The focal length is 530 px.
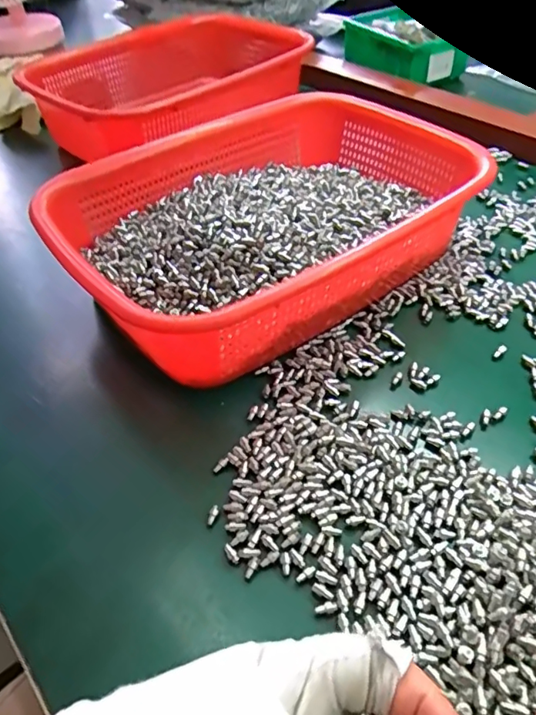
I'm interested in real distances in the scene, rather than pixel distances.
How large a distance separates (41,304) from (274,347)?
0.963 metres

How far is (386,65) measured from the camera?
647mm

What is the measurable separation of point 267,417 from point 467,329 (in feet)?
0.499

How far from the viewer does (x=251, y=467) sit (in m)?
0.282

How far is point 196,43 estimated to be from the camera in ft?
2.264

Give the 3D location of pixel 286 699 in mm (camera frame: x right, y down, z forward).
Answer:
(6, 104, 163)

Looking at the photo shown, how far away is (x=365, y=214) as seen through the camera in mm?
400

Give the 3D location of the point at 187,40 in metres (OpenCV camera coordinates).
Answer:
(-0.102, -0.400, 0.674)

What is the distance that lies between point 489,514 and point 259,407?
13.2 centimetres

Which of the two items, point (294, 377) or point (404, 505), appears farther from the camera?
point (294, 377)

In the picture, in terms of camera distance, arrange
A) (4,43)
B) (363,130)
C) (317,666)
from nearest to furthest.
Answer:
(317,666)
(363,130)
(4,43)

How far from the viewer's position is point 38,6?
104.4 cm

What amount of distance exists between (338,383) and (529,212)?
9.89 inches

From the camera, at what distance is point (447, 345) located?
0.345 meters

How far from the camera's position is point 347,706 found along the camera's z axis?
6.70 inches

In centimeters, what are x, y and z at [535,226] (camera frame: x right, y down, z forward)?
(21.4, -10.4, 42.7)

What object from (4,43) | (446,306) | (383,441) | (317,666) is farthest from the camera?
(4,43)

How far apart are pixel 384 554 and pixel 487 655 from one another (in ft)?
0.181

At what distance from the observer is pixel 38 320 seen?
3.847 ft

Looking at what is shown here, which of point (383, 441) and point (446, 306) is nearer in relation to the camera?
point (383, 441)

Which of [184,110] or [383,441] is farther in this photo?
[184,110]

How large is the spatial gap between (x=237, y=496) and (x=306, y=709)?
0.116 metres

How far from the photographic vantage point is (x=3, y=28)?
882mm
